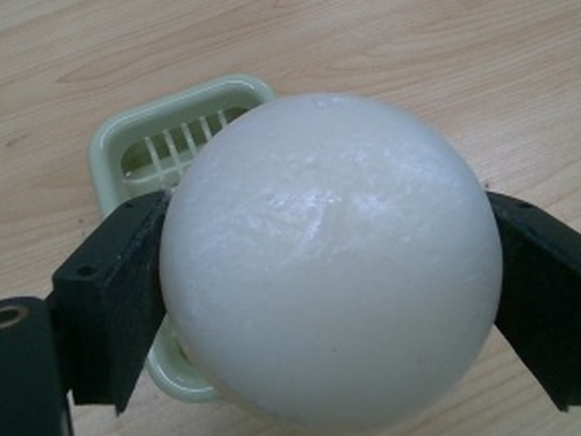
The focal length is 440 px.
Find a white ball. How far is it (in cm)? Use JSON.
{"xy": [331, 269], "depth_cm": 7.0}
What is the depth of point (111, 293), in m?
0.07
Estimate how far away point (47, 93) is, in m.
0.23
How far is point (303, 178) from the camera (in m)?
0.07
